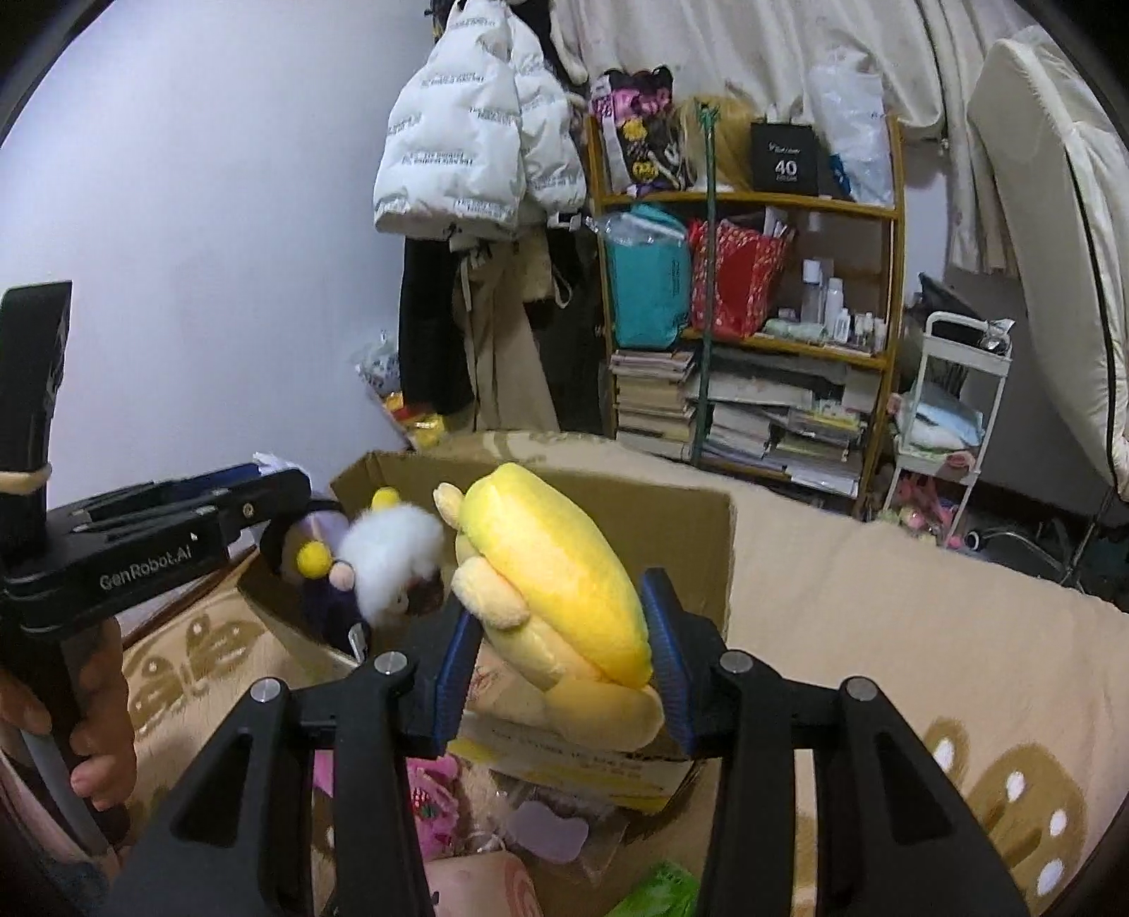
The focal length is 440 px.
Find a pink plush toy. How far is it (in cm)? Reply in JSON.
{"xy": [429, 778], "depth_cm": 17.5}
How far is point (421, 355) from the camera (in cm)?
101.5
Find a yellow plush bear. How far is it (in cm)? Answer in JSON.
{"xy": [554, 599], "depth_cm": 9.3}
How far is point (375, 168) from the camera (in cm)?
95.8
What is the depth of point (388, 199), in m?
0.64
